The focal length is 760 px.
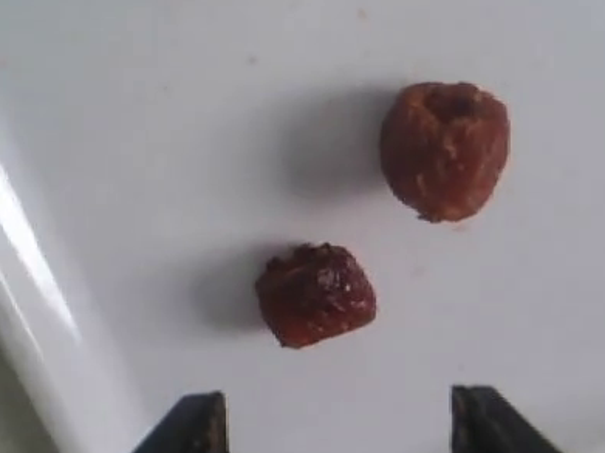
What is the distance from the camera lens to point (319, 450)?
0.639ft

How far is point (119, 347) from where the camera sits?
17.7 cm

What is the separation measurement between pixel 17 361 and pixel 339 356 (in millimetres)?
74

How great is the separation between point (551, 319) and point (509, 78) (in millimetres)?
64

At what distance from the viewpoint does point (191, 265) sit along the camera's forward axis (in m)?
0.173

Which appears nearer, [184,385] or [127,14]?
[127,14]

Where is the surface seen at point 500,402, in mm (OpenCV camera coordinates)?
(28, 25, 107)

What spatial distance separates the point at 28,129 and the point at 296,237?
61 millimetres

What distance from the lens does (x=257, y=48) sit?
15.9cm

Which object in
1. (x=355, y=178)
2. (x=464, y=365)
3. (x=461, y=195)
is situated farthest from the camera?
(x=464, y=365)

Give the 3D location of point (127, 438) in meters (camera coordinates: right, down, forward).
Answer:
(-0.042, 0.051, 0.184)

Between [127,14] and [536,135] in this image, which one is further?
[536,135]

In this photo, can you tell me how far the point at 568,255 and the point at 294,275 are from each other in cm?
7.1

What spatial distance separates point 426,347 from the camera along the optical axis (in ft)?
0.621

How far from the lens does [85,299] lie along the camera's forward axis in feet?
0.563

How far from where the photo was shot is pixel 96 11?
0.500ft

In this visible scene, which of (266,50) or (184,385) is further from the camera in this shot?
(184,385)

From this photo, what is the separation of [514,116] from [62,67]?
0.320ft

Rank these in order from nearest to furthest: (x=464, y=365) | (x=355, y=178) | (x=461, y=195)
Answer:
(x=461, y=195)
(x=355, y=178)
(x=464, y=365)

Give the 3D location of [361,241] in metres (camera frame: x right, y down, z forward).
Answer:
(0.014, 0.004, 0.177)

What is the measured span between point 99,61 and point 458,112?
7.2 cm

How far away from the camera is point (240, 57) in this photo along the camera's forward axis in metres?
0.159

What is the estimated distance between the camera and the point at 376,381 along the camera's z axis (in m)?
0.190
